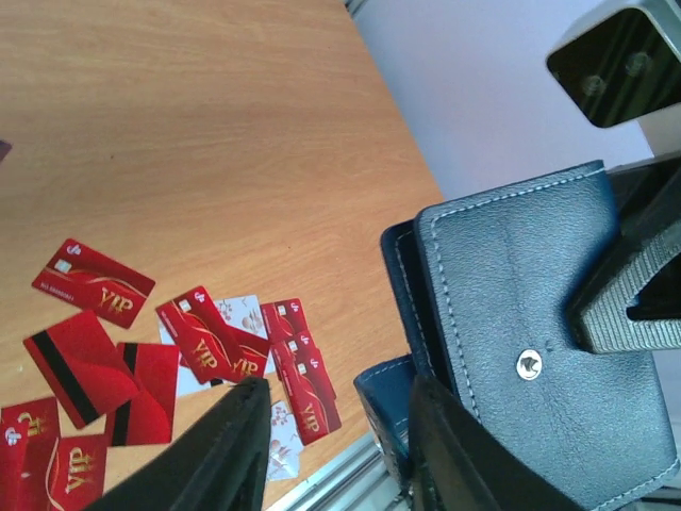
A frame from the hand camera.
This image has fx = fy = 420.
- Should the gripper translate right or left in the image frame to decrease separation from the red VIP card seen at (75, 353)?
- Left.
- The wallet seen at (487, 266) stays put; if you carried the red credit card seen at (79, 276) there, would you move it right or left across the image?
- Right.
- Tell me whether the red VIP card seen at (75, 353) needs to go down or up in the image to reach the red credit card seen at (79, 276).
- Up.
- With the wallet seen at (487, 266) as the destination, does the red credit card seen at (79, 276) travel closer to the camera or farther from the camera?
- Closer.
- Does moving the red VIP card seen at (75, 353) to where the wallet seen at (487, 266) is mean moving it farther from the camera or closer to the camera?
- Closer.
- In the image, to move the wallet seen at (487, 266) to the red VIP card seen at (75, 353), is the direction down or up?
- Down.
